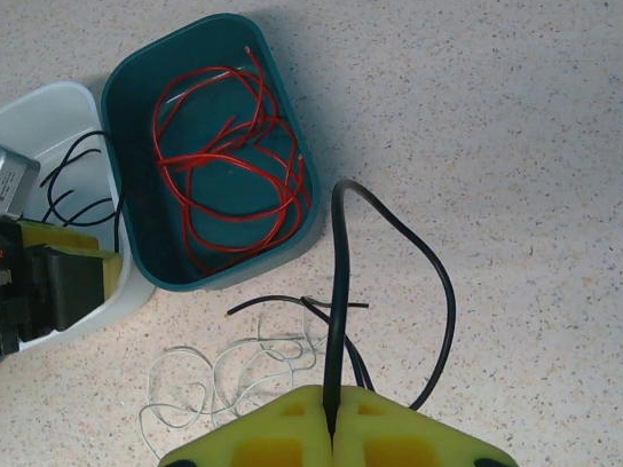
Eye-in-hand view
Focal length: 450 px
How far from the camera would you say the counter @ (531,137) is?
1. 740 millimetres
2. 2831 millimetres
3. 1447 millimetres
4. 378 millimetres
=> 4.
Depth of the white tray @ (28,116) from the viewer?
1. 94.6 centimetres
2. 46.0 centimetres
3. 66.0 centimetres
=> 2.
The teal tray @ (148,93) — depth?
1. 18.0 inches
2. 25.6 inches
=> 1.
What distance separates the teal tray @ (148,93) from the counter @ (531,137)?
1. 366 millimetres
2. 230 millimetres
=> 1.
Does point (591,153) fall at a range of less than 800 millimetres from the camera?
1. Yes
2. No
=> 1.
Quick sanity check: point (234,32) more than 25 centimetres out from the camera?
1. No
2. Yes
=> 2.
